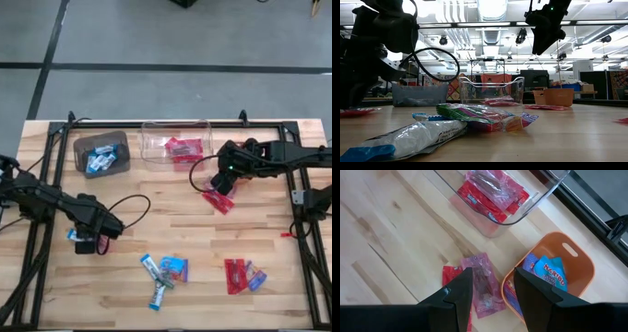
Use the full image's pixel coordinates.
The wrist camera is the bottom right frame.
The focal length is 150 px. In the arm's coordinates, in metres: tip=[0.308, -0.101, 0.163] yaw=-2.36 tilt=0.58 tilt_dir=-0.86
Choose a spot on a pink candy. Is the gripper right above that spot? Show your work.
Pink candy: pixel (484, 284)
Where the gripper would land: (484, 279)
Error right in the image ≈ -0.001 m
Error up in the image ≈ -0.009 m
Image right, in the arm's axes = (cos(yaw), sin(yaw)) = (cos(-2.36), sin(-2.36)) = (-0.710, -0.704)
Image up, in the arm's axes = (-sin(yaw), cos(yaw)) = (0.704, -0.710)
Move = error right × image right + error up × image up = -0.001 × (-0.710, -0.704) + (-0.009) × (0.704, -0.710) = (-0.006, 0.007) m
New position = tip + move = (0.308, -0.101) + (-0.006, 0.007) = (0.302, -0.094) m
Length of the move = √((-0.006)² + 0.007²) = 0.009 m
Lined up (within 0.02 m)? 0.009 < 0.02, so yes
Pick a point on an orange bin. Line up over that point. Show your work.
Orange bin: pixel (574, 283)
Where the gripper would land: (484, 279)
Error right in the image ≈ 0.160 m
Error up in the image ≈ -0.006 m
Image right, in the arm's axes = (cos(yaw), sin(yaw)) = (cos(-2.36), sin(-2.36)) = (-0.710, -0.704)
Image up, in the arm's axes = (-sin(yaw), cos(yaw)) = (0.704, -0.710)
Move = error right × image right + error up × image up = 0.160 × (-0.710, -0.704) + (-0.006) × (0.704, -0.710) = (-0.118, -0.108) m
New position = tip + move = (0.308, -0.101) + (-0.118, -0.108) = (0.190, -0.209) m
Length of the move = √((-0.118)² + (-0.108)²) = 0.160 m
Lined up to begin with (within 0.02 m)? 0.160 ≥ 0.02, so no
